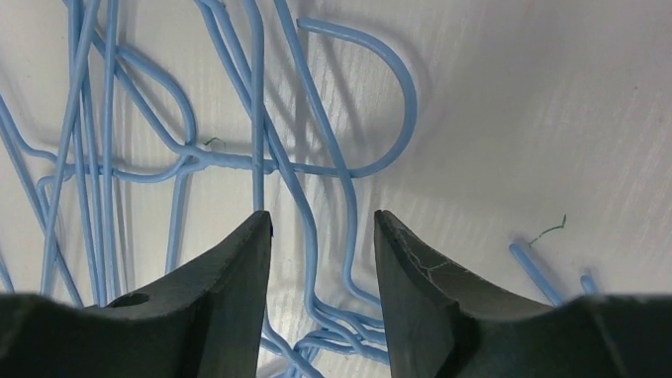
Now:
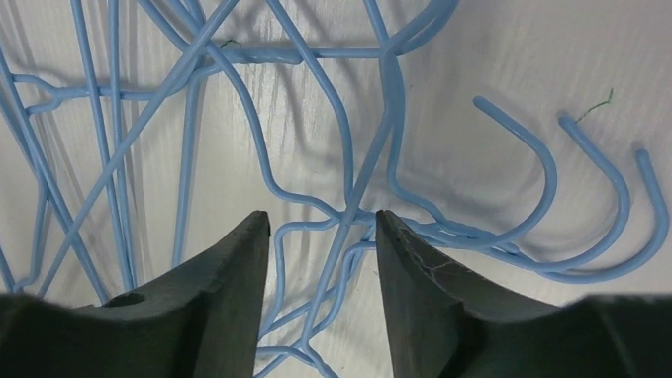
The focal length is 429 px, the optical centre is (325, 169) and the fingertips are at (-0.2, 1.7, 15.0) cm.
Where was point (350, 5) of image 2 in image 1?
[315, 129]
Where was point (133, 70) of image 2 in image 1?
[128, 155]
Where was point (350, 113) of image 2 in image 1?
[319, 220]
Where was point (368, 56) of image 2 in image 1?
[329, 175]
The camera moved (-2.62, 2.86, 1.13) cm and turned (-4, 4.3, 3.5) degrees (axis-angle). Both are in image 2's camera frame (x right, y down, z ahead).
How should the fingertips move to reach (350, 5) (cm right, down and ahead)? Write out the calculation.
In image 1: (315, 129)
Lens distortion: small
With the camera's turn undone = (315, 129) rotated by (4, -4.3, -3.5) degrees = (279, 100)
Disparity in y = 100 - 5 = 95 px
Pixels from centre = 100 - 169 = -69 px
Depth = (focal length * move down - pixels from centre * move ahead) / disparity = (429 * 2.86 - (-69) * 1.13) / 95 = (1226.94 - (-77.97)) / 95 = 1304.91 / 95 = 13.7 cm
Right of the camera = (x - centre x) * depth / focal length = (350 - 325) * 13.7 / 429 = 0.8 cm
Down from the camera = (y - centre y) * depth / focal length = (5 - 169) * 13.7 / 429 = -5.2 cm
From the fingertips = (right, down, depth) - fingertips = (0.8, -5.2, 13.7) - (-0.2, 1.7, 15.0) = (1.0, -6.9, -1.3) cm
Between the fingers? no
